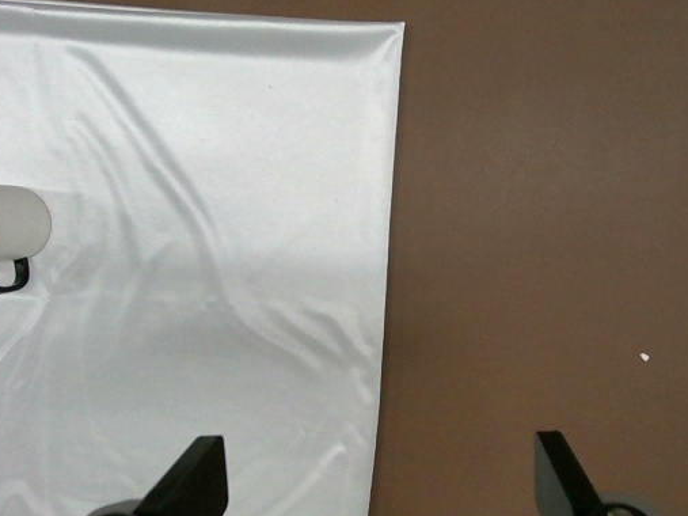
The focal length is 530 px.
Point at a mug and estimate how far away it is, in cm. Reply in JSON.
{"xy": [21, 222], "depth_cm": 59.5}
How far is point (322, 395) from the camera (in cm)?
62.7
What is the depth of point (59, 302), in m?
0.635
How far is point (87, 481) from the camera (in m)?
0.655
